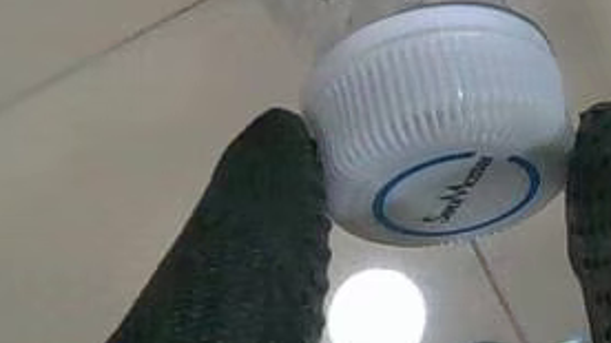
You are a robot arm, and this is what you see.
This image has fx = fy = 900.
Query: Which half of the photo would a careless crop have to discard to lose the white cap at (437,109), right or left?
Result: right
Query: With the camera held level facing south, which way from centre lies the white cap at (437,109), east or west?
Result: west
